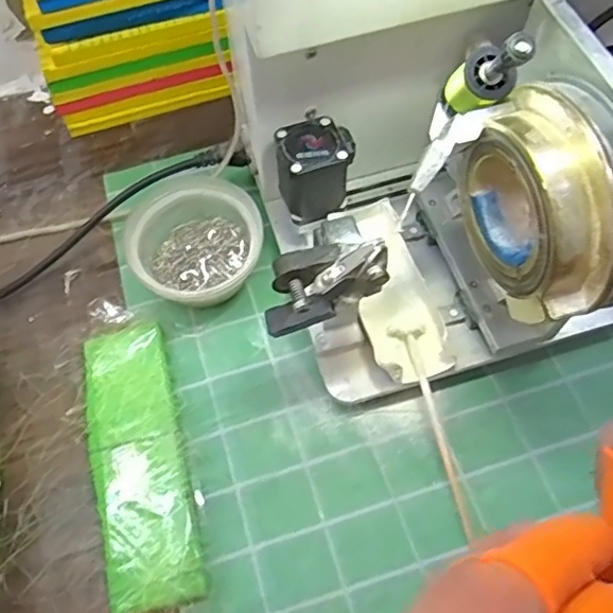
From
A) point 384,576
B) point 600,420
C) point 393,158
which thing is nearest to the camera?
point 384,576

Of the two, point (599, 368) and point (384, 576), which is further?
point (599, 368)

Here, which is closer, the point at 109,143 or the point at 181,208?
the point at 181,208

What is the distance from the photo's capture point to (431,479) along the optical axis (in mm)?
400

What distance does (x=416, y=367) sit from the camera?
0.41 metres

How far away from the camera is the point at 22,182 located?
517mm

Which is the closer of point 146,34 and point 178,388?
point 178,388

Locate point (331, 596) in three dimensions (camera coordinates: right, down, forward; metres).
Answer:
(0.014, 0.171, 0.371)

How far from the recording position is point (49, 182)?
1.695 feet

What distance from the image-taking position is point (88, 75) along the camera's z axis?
0.50 metres

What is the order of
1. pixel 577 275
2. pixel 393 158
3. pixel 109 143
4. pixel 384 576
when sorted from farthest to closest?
pixel 109 143 → pixel 393 158 → pixel 384 576 → pixel 577 275

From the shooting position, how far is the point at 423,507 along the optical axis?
0.39 meters

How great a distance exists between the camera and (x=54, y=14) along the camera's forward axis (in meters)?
0.45

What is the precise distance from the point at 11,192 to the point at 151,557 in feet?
1.09

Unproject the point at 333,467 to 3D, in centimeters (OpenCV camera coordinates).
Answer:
(1.7, 10.5, 40.6)

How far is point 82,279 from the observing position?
18.59 inches

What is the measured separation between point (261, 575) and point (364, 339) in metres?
0.16

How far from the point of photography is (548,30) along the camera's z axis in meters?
0.30

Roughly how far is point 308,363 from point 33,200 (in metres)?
0.28

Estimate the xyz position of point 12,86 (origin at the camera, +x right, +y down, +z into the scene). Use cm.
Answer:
(-28.6, -21.4, 56.3)

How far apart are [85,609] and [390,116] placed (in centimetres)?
38.8

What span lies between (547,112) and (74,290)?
0.36 metres

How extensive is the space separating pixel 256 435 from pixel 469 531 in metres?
0.15
